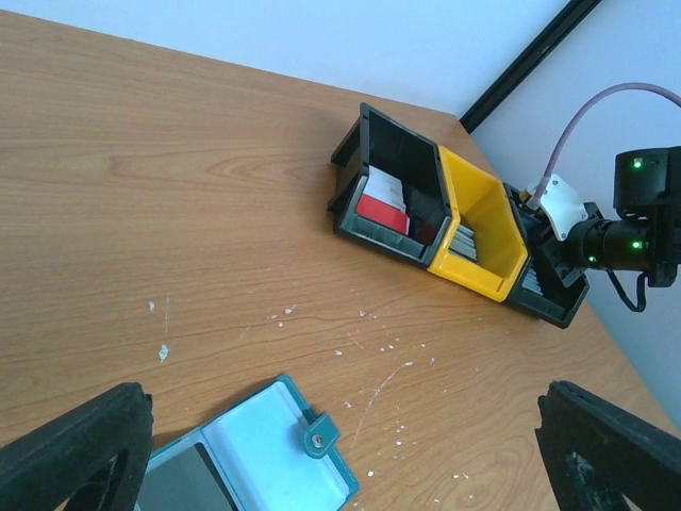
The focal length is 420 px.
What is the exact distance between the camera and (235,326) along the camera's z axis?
13.41 inches

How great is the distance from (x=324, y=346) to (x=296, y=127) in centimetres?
30.8

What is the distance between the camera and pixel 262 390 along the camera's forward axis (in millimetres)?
314

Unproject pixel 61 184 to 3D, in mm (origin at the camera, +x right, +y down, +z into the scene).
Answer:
(-222, -58, 331)

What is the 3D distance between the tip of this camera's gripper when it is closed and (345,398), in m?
0.275

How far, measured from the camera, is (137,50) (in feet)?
1.544

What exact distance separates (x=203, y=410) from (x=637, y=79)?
0.799 m

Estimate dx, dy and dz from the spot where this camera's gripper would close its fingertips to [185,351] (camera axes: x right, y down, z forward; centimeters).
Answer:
(-11.4, 3.6, 21.3)

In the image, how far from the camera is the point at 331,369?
0.365m

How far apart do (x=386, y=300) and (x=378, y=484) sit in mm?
183

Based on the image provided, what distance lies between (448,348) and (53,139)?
1.409ft

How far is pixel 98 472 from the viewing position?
8.1 centimetres

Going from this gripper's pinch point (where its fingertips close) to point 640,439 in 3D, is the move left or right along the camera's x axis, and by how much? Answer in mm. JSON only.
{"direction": "right", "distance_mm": 46}

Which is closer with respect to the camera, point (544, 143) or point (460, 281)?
point (460, 281)

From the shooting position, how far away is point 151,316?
309mm

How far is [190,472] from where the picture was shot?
255mm

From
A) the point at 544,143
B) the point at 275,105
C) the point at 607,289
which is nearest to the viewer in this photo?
the point at 275,105

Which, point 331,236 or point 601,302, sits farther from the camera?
point 601,302

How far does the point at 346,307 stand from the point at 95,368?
8.78 inches

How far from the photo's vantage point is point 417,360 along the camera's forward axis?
42.5cm

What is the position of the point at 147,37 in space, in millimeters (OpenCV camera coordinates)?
(-223, -257, 483)

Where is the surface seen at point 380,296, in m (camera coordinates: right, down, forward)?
(0.047, 0.043, 0.450)

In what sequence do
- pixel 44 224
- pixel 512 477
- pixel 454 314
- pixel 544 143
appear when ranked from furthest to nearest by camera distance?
pixel 544 143
pixel 454 314
pixel 512 477
pixel 44 224

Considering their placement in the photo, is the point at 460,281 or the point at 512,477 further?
the point at 460,281

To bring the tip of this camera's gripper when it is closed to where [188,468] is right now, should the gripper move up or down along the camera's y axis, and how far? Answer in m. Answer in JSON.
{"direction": "down", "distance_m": 0.096}

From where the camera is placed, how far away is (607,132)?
70.7 cm

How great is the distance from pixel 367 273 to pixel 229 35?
0.349 meters
